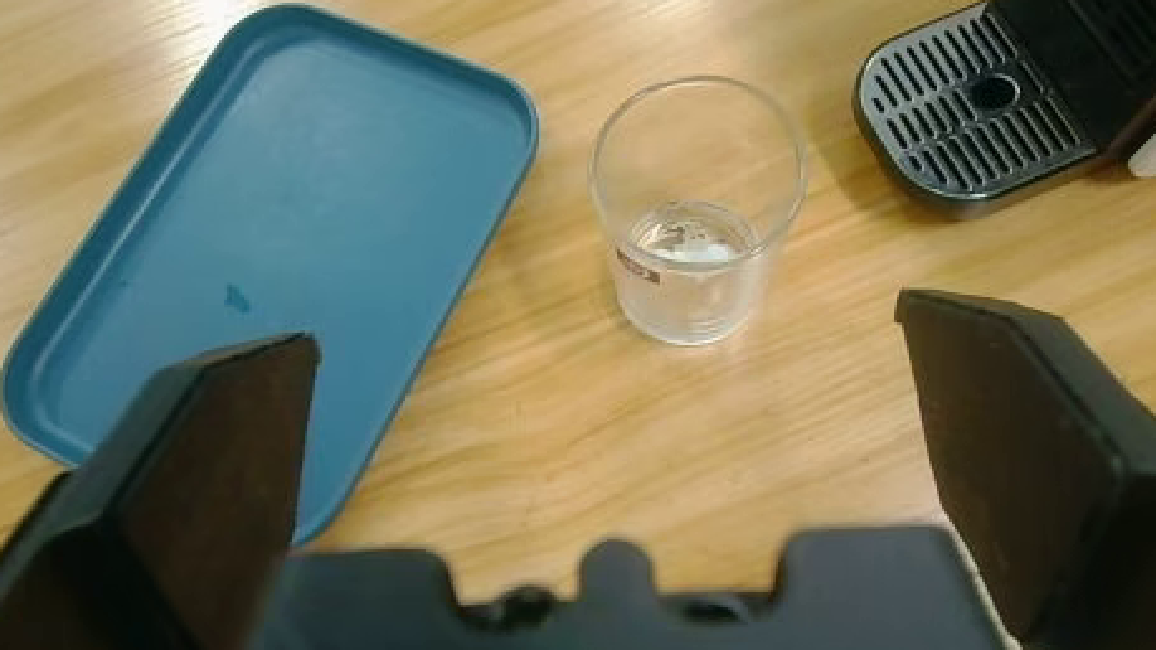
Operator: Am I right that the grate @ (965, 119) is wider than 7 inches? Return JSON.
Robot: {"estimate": false}
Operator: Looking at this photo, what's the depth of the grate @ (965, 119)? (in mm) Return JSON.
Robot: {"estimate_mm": 307}
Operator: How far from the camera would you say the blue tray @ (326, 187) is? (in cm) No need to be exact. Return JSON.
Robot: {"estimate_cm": 35}
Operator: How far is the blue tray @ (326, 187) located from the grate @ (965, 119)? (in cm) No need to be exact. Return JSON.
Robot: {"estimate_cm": 28}
